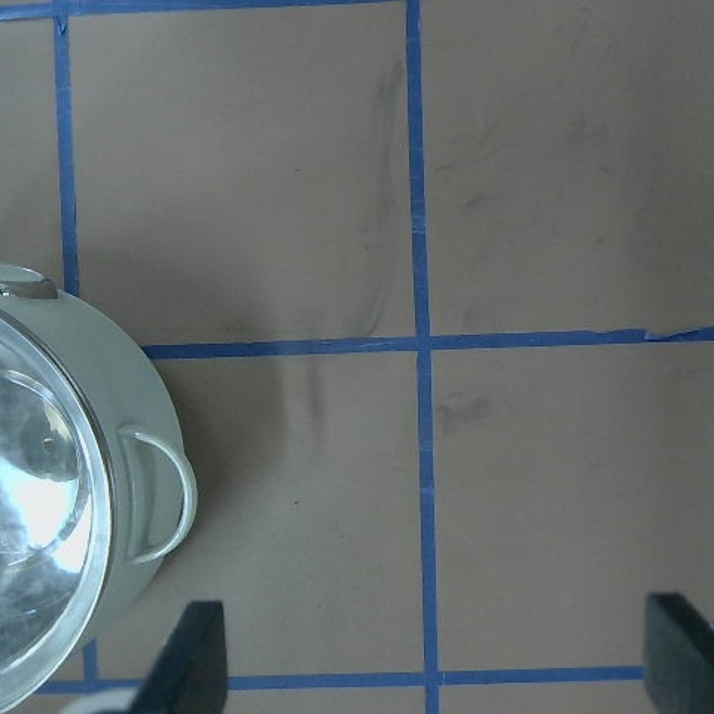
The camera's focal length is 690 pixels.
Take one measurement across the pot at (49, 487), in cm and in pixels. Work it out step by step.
True size ~ 21.3 cm
Edges: (47, 280), (47, 679)
Size in the image = 679 - 280 = 399 px
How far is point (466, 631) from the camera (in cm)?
48.4
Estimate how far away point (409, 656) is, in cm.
48.6
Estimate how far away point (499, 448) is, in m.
0.478
